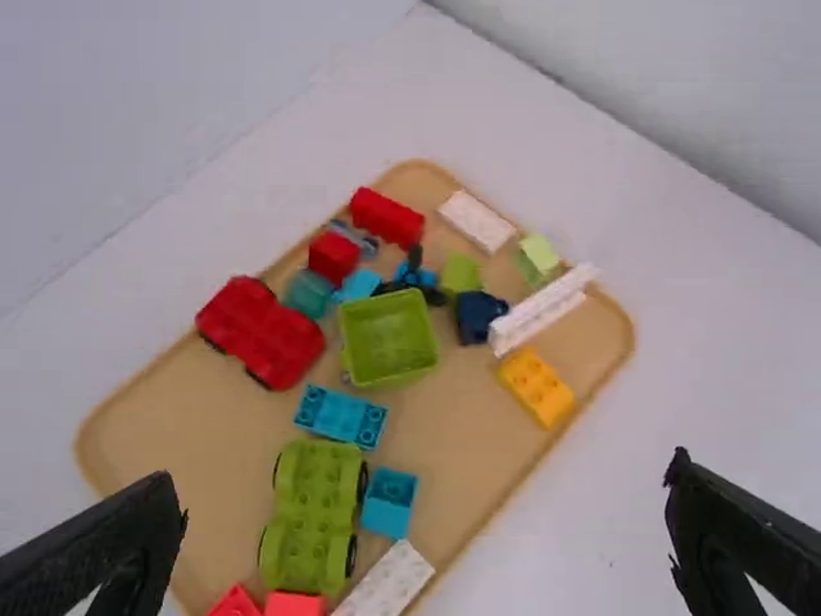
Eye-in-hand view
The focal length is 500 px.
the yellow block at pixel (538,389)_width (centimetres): 3.6
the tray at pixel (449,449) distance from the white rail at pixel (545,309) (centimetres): 12.7
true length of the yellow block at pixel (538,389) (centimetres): 6.0
